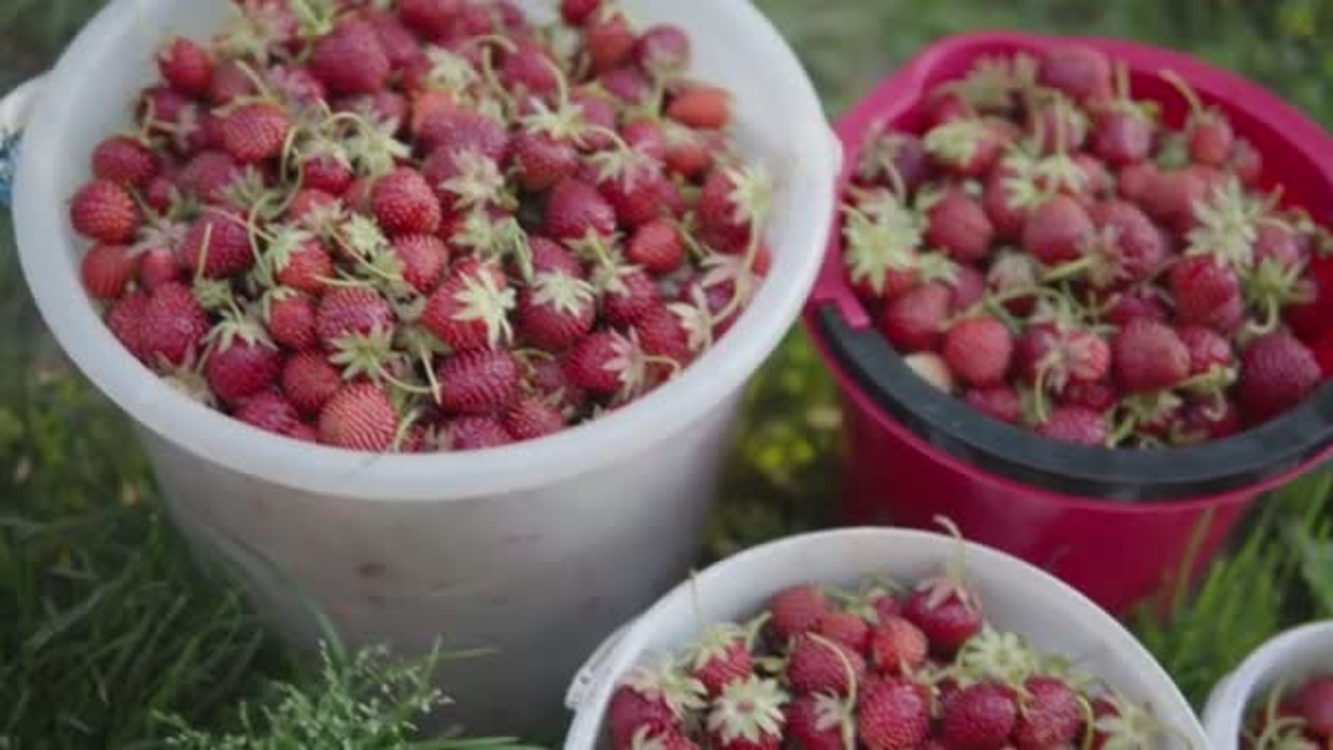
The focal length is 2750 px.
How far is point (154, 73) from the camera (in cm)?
89.6
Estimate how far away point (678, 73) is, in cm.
91.1
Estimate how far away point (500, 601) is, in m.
0.87
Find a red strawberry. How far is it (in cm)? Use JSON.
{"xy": [472, 308], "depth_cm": 80.6}
